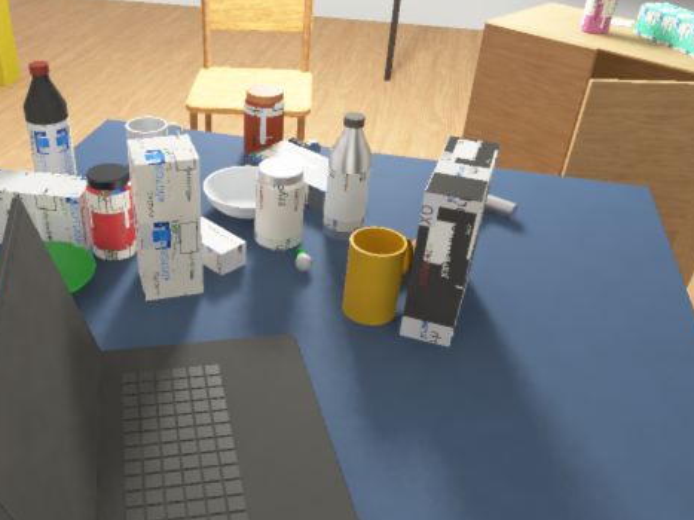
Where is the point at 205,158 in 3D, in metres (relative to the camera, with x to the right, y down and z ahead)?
(-0.263, -0.189, 1.301)

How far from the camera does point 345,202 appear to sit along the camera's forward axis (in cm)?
105.8

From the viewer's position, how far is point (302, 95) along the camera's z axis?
8.446 feet

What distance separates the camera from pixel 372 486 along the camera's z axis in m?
0.700

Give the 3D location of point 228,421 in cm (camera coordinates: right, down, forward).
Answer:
(-12.6, 17.1, 73.4)

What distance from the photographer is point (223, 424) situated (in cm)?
72.9

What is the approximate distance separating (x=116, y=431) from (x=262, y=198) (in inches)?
16.59

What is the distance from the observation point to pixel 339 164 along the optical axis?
3.378 ft

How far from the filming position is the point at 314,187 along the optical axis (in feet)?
3.770

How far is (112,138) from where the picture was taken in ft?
4.408

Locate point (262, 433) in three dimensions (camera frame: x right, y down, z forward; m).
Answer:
(-0.089, 0.181, 0.727)

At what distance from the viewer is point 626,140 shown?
1666mm

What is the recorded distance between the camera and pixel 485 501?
70.2 centimetres

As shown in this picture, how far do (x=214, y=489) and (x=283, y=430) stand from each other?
0.105m

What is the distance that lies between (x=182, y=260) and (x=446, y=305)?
33.7cm
